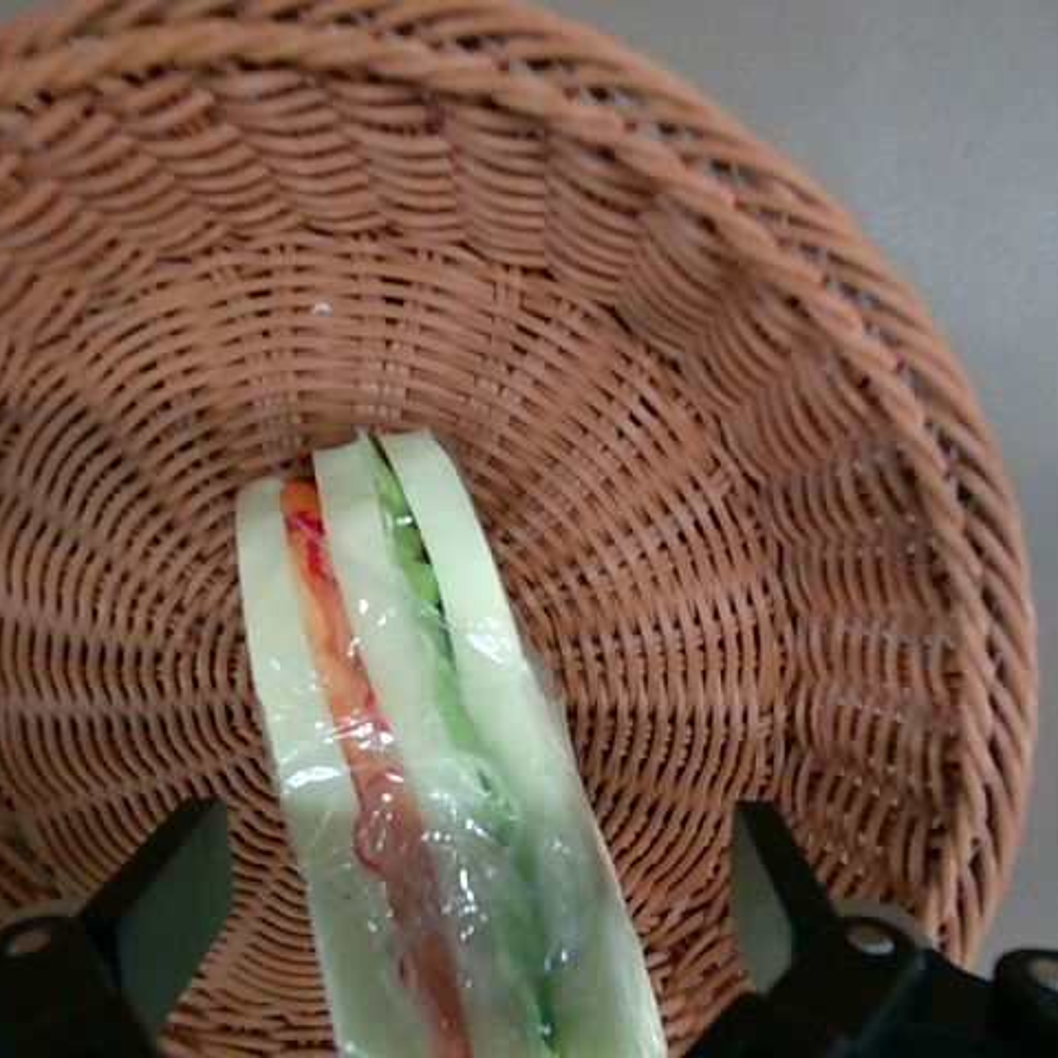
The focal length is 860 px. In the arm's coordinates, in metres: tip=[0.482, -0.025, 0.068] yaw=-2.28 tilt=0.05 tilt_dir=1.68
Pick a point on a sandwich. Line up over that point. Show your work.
Sandwich: pixel (417, 772)
Where the gripper would land: (487, 814)
Error right in the image ≈ -0.010 m
Error up in the image ≈ 0.016 m
Image right, in the arm's axes = (cos(yaw), sin(yaw)) = (cos(-2.28), sin(-2.28)) = (-0.651, -0.759)
Image up, in the arm's axes = (-sin(yaw), cos(yaw)) = (0.759, -0.651)
Move = error right × image right + error up × image up = -0.010 × (-0.651, -0.759) + 0.016 × (0.759, -0.651) = (0.019, -0.003) m
Goal = tip + move = (0.482, -0.025) + (0.019, -0.003) = (0.501, -0.028) m
Length of the move = √(0.019² + (-0.003)²) = 0.019 m
Lined up to begin with (within 0.02 m)? 0.019 < 0.02, so yes
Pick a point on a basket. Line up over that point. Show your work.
Basket: pixel (768, 439)
Where the gripper would land: (487, 814)
Error right in the image ≈ 0.058 m
Error up in the image ≈ 0.067 m
Image right, in the arm's axes = (cos(yaw), sin(yaw)) = (cos(-2.28), sin(-2.28)) = (-0.651, -0.759)
Image up, in the arm's axes = (-sin(yaw), cos(yaw)) = (0.759, -0.651)
Move = error right × image right + error up × image up = 0.058 × (-0.651, -0.759) + 0.067 × (0.759, -0.651) = (0.013, -0.088) m
Goal = tip + move = (0.482, -0.025) + (0.013, -0.088) = (0.495, -0.113) m
Length of the move = √(0.013² + (-0.088)²) = 0.089 m
Lined up to begin with (within 0.02 m)? 0.089 ≥ 0.02, so no
